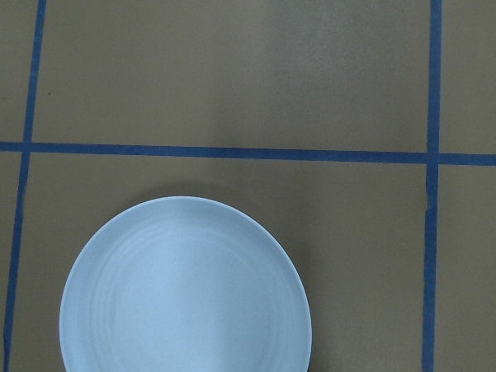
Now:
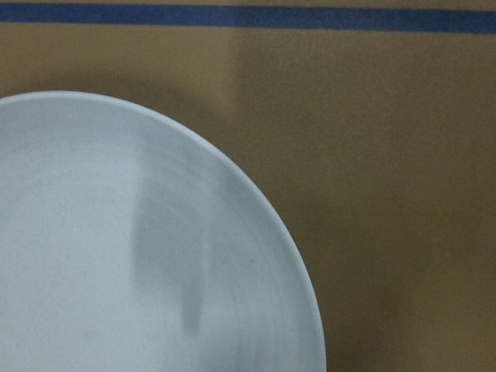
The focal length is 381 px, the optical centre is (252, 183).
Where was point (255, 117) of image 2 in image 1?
[274, 203]
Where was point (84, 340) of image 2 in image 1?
[184, 324]
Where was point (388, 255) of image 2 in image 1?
[344, 274]
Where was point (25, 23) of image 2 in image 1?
[154, 156]
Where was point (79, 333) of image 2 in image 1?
[181, 320]
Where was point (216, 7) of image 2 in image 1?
[253, 148]
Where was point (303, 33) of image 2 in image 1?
[297, 161]
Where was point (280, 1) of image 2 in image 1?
[285, 146]
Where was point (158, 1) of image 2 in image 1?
[223, 145]
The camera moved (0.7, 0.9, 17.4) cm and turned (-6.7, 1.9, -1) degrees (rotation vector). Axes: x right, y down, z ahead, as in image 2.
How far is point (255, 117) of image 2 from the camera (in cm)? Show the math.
In image 1: (274, 203)
Lens distortion: small
With the camera's turn undone = (274, 203) rotated by (6.7, -1.9, 1) degrees = (261, 159)
Parallax in y = 159 - 117 = 42 px
Pixels from centre = 159 - 183 = -24 px
Depth = (focal length * move down - pixels from centre * move ahead) / parallax = (381 * 0.9 - (-24) * 17.4) / 42 = (342.9 - (-417.6)) / 42 = 760.5 / 42 = 18.1 cm
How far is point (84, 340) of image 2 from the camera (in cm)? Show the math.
In image 1: (184, 324)
Lens distortion: small
With the camera's turn undone = (184, 324) rotated by (6.7, -1.9, 1) degrees = (171, 275)
Parallax in x = 171 - 84 = 87 px
Pixels from centre = 171 - 252 = -81 px
Depth = (focal length * move right - pixels from centre * move ahead) / parallax = (381 * 0.7 - (-81) * 17.4) / 87 = (266.7 - (-1409.4)) / 87 = 1676.1 / 87 = 19.3 cm
